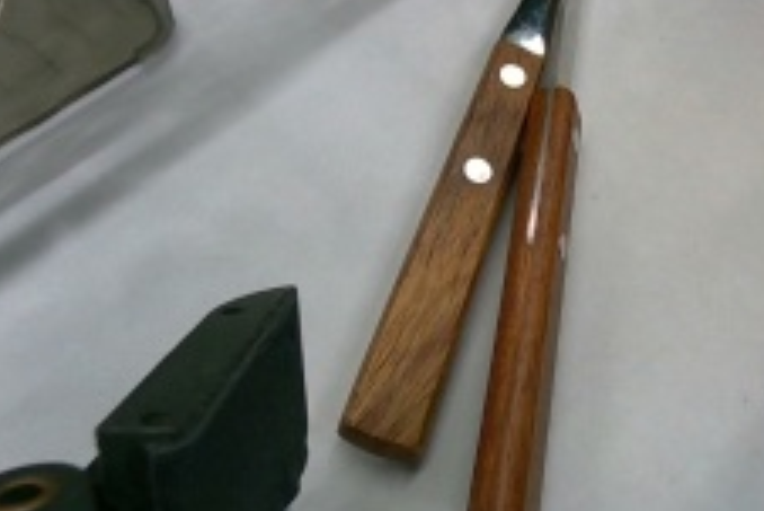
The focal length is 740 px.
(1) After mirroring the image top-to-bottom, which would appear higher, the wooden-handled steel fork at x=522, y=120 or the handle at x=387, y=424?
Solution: the handle
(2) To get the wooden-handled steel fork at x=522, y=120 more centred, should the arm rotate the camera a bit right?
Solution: yes
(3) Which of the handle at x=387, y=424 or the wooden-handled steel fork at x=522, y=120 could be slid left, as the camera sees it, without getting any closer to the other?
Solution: the handle
